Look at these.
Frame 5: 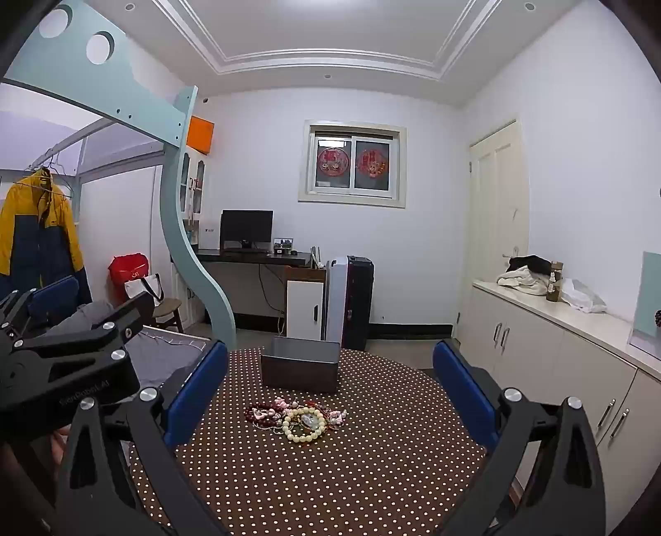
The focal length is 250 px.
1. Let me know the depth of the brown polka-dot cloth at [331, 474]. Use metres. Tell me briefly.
Maybe 0.24 m.
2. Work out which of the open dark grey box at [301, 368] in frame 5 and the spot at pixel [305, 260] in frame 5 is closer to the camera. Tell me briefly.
Going with the open dark grey box at [301, 368] in frame 5.
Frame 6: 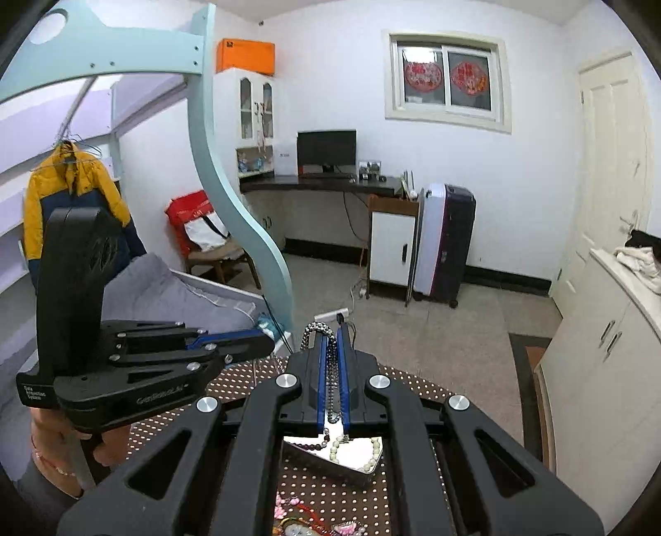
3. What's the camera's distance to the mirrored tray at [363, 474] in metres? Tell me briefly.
Roughly 0.19 m.
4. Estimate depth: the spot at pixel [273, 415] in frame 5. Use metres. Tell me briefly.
0.35 m from the camera.
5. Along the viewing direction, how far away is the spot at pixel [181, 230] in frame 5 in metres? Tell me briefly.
0.92 m or so.
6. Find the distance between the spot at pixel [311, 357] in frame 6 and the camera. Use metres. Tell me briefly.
0.10 m.
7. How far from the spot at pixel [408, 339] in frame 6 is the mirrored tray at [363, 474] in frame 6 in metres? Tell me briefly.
Estimated: 1.31 m.
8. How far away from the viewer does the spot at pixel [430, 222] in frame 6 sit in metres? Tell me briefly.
Roughly 1.46 m from the viewpoint.
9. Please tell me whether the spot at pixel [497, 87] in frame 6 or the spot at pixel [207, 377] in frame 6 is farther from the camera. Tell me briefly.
The spot at pixel [497, 87] in frame 6 sits farther back.
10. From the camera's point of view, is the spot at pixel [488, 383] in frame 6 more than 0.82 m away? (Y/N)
Y
